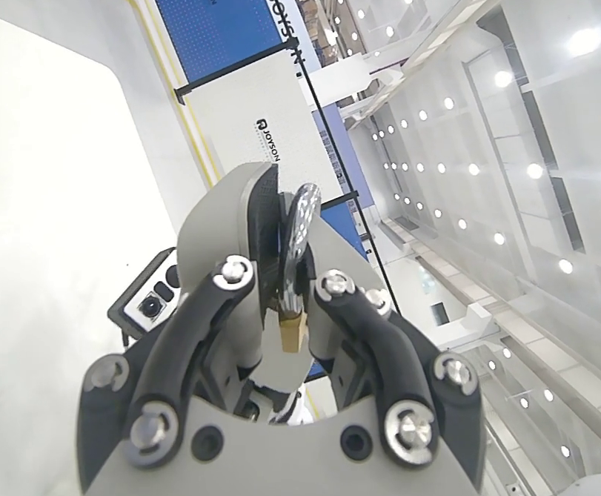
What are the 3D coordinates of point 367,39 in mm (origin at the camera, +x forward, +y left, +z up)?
(6511, -1332, 4090)

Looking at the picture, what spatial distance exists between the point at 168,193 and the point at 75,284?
1.97m

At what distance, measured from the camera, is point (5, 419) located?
26.5 cm

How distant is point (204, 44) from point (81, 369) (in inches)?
120.43

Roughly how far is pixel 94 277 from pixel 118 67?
2.17 metres

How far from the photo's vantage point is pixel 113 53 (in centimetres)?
197.6

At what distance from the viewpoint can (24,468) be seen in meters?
0.27

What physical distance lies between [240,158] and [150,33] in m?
1.28

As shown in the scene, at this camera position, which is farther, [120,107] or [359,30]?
[359,30]

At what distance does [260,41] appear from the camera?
2.71 metres

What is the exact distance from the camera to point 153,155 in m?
2.15

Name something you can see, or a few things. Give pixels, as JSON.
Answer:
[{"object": "silver shackle", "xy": [302, 222]}]

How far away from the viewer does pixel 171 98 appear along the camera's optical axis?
274.3 cm

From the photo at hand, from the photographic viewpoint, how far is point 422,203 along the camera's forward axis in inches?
303.80

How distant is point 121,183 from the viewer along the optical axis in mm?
507

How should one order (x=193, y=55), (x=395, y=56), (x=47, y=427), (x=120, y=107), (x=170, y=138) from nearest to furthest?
(x=47, y=427), (x=120, y=107), (x=170, y=138), (x=193, y=55), (x=395, y=56)

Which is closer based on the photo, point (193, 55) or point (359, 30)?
point (193, 55)

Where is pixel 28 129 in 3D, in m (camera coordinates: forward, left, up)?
(0.350, 0.293, 0.125)
